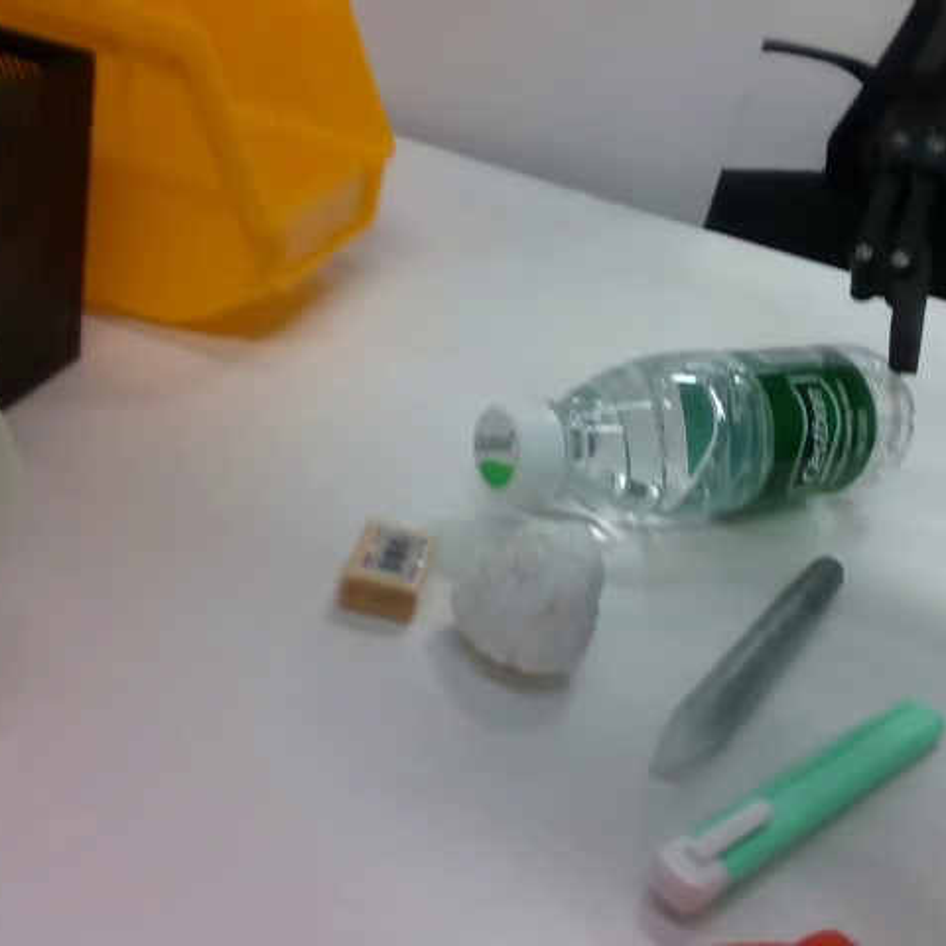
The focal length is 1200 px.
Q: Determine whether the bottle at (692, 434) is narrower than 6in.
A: Yes
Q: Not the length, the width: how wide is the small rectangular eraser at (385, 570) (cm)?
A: 2.3
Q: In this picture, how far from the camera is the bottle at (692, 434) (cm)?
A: 40.0
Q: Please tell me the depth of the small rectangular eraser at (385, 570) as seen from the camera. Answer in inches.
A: 13.5
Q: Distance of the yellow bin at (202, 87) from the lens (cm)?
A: 40.8
